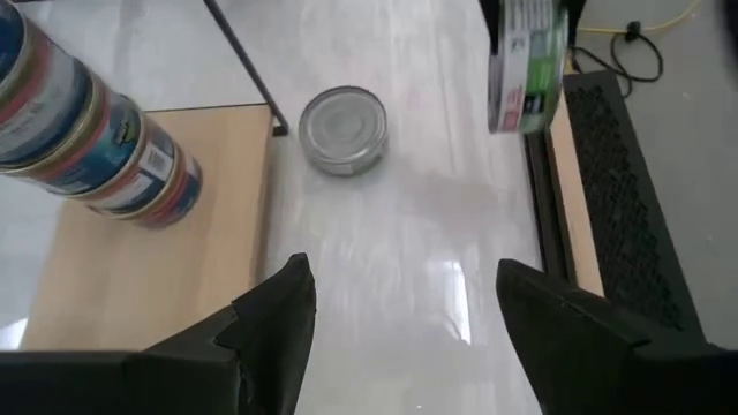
please estimate depth for the green-banded tin at x=526, y=63
Report lengths in mm.
Answer:
Measured from the camera, the green-banded tin at x=526, y=63 is 194 millimetres away.
Can you estimate how wide the silver lid actually is, in mm?
Answer:
Width-wise, the silver lid comes in at 86 millimetres.
How far into the scene is the silver lid, counting from the camera, in mm?
Answer:
Relative to the camera, the silver lid sits at a depth of 360 millimetres.
Between the green-banded tin at x=526, y=63 and the silver lid at x=344, y=115, what's the distance, in mm?
Answer:
The vector from the green-banded tin at x=526, y=63 to the silver lid at x=344, y=115 has a length of 198 millimetres.
